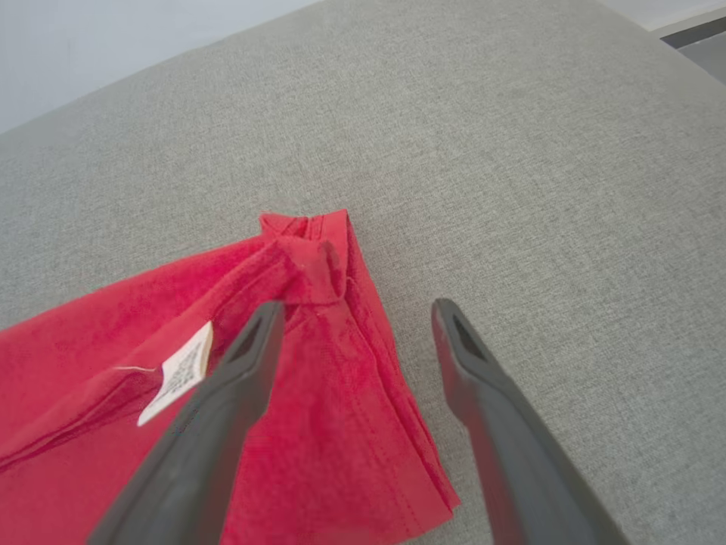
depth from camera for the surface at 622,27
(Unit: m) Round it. Looks like 0.26 m.
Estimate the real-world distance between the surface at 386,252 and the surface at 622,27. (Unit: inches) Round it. Best guess: 10 in.
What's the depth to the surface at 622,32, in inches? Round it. 10 in from the camera.
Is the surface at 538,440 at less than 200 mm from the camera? Yes.
